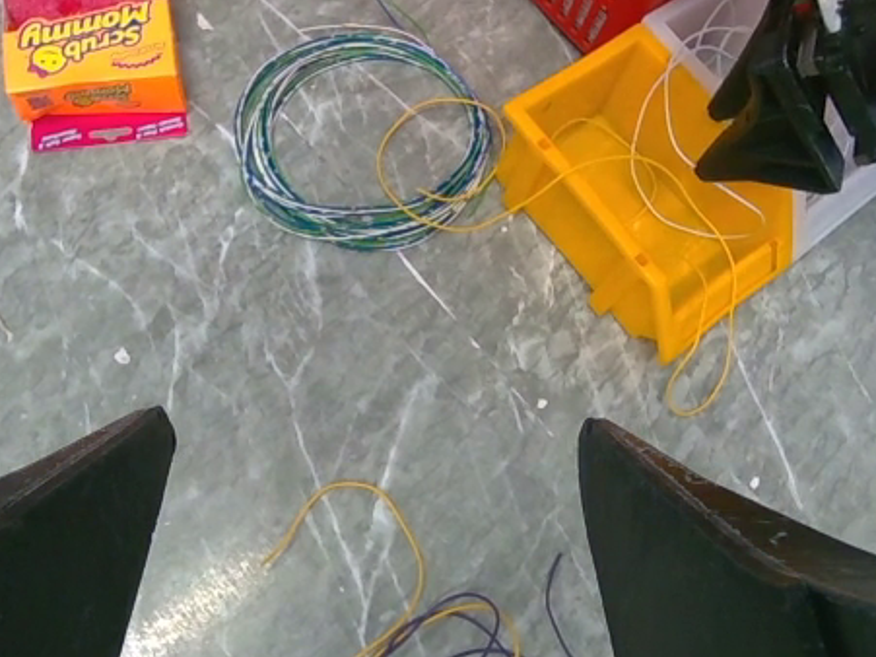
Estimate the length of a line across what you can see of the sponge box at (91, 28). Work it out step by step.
Physical size ≈ 10.5 cm
Edges: (3, 32), (172, 25)
Size in the image = √((172 - 3)² + (32 - 25)²) = 169 px
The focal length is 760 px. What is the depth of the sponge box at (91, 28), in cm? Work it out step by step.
Depth = focal length × physical size / size in the image = 760 × 10.5 / 169 = 47.2 cm
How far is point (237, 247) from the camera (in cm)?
48.8
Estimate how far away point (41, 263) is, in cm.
47.0
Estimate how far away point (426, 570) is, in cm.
43.7
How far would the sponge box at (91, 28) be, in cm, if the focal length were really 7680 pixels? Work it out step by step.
Depth = focal length × physical size / size in the image = 7680 × 10.5 / 169 = 477.2 cm
